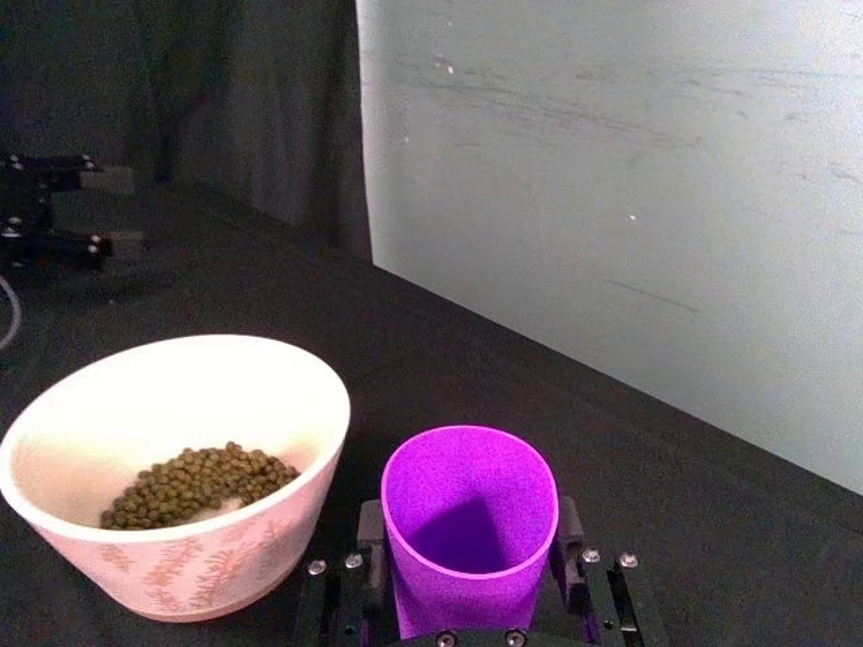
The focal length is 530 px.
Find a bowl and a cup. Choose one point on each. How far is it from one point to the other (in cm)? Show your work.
Bowl: pixel (82, 538), depth ≈ 16.8 cm
Cup: pixel (469, 519), depth ≈ 17.4 cm
Gap in the image plane ≈ 12.4 cm
Depth gap = 17.4 − 16.8 = 0.6 cm
Total distance = √(gap in the image plane² + depth gap²) = √(12.4² + 0.6²) = 12.4 cm
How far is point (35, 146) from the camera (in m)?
0.688
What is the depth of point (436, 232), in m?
0.902
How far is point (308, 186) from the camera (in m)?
0.897
